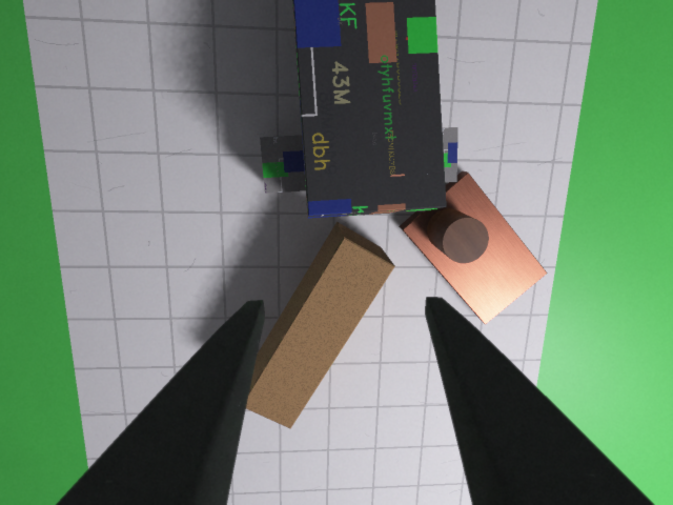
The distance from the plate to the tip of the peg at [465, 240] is 35 mm.
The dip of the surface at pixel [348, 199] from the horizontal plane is 12 deg.
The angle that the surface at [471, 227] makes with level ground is 0 deg.
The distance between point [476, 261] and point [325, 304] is 119 mm.
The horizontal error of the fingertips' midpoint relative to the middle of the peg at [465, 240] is 91 mm.
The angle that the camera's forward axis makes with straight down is 16 deg.
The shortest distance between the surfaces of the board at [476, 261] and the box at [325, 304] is 19 mm.
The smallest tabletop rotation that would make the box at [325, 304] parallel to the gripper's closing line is 58 deg.
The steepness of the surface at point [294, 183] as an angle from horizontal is 0 deg.
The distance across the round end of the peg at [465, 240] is 30 mm.
